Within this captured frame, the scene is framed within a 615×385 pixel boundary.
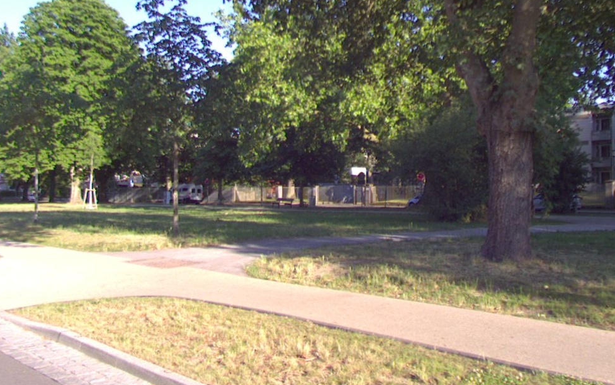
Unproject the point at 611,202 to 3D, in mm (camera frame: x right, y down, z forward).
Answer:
(21583, 685, 44536)

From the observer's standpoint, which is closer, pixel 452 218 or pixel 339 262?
pixel 339 262

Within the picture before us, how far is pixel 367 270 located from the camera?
922cm

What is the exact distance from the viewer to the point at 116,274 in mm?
10830

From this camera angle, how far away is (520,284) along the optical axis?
7737mm

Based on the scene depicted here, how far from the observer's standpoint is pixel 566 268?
8430 mm

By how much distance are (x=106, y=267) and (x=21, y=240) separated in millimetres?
8235

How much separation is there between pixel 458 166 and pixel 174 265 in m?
12.1

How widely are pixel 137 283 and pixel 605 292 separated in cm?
652

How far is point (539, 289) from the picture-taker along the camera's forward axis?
294 inches

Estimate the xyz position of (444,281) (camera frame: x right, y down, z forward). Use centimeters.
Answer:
(178, 113, 818)

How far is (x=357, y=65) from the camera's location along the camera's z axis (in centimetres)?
1309

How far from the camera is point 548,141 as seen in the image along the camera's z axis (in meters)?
8.97

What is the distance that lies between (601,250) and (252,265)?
6205 millimetres

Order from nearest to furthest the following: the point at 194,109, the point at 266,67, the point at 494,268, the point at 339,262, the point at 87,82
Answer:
the point at 494,268 → the point at 339,262 → the point at 194,109 → the point at 266,67 → the point at 87,82

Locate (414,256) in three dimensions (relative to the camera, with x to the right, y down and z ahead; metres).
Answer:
(1.71, 1.00, 10.04)

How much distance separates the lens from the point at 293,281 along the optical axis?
31.4 feet

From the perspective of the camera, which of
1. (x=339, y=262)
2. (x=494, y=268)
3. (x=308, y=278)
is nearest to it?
(x=494, y=268)

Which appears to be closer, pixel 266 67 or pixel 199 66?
pixel 199 66

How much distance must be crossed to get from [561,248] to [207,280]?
21.2 feet

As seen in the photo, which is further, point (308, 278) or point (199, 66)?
point (199, 66)

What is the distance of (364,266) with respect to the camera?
958 centimetres

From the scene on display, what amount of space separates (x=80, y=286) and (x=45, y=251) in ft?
21.5
